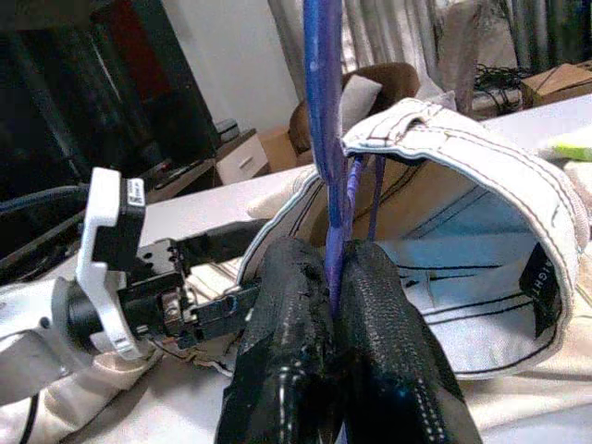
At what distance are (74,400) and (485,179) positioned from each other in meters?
0.361

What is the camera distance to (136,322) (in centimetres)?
22.8

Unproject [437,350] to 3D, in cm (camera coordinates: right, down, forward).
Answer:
(2.4, 2.2, 6.2)

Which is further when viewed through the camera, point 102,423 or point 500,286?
point 102,423

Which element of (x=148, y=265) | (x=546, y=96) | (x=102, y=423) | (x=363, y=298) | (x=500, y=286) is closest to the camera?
(x=363, y=298)

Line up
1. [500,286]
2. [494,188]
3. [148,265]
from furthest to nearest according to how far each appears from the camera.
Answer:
[148,265], [500,286], [494,188]

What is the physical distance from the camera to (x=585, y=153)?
0.350m

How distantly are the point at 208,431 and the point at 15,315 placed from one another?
15.0cm

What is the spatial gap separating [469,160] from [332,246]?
2.85 inches

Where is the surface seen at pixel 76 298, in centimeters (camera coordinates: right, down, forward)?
(-13.3, 4.7, 22.7)

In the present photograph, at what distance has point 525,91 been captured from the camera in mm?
1254

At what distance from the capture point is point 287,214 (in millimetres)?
162

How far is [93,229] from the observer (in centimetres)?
19.1

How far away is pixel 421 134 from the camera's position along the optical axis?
136mm

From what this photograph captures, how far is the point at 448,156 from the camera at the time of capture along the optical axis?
0.412 feet

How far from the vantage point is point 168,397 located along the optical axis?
31.6cm

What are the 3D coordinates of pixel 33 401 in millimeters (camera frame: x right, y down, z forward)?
(-218, 150, 313)

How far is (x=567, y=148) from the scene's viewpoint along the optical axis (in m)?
0.374

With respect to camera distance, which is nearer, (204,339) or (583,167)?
(204,339)

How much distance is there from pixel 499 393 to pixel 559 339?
0.228 feet

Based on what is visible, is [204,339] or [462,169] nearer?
[462,169]

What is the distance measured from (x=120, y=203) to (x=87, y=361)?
0.110m

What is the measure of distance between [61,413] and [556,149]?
534mm
